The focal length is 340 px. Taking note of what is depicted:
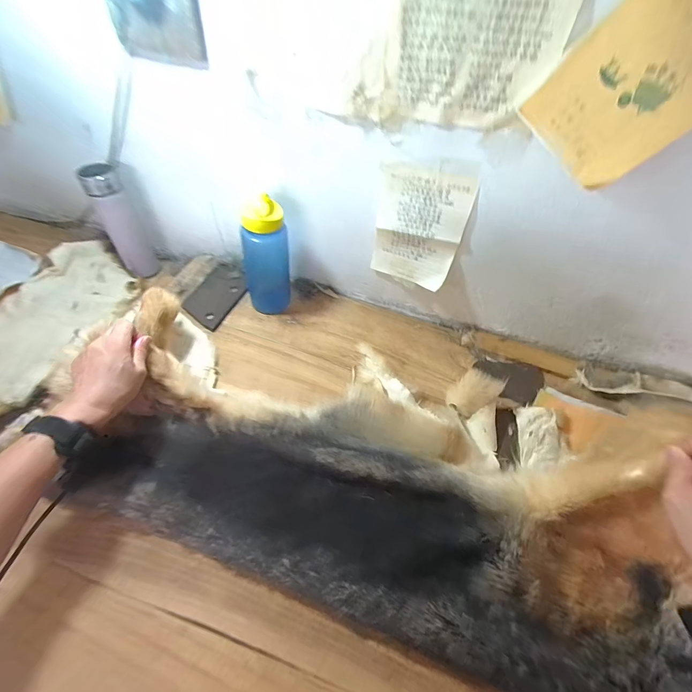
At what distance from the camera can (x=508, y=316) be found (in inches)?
25.59

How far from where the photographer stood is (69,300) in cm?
71.1

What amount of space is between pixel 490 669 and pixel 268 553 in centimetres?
27.5

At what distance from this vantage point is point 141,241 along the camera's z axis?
78.6 cm

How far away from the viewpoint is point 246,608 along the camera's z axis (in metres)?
0.407

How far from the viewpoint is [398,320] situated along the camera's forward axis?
2.352ft

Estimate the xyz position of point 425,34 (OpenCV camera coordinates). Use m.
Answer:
(0.087, -0.343, 0.377)

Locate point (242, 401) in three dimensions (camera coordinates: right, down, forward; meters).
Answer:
(-0.159, 0.086, 0.527)

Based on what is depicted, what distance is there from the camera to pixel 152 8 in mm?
426

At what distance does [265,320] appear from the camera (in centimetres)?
68.0

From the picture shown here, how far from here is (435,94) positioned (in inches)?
16.44

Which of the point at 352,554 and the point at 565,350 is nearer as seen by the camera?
the point at 352,554

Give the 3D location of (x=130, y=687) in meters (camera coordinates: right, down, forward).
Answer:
(-0.223, 0.354, 0.355)

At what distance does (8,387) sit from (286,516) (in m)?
0.514

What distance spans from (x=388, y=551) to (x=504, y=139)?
0.538 metres

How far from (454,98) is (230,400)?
50.4cm

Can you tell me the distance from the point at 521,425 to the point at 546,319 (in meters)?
0.202

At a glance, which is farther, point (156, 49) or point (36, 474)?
point (156, 49)

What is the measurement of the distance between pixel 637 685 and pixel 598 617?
58 millimetres

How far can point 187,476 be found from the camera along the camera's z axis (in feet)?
1.542

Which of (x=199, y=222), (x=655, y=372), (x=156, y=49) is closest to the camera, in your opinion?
(x=156, y=49)

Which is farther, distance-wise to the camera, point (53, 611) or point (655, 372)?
point (655, 372)

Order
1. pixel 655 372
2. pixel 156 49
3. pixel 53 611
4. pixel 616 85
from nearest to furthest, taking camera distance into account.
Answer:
1. pixel 616 85
2. pixel 53 611
3. pixel 156 49
4. pixel 655 372
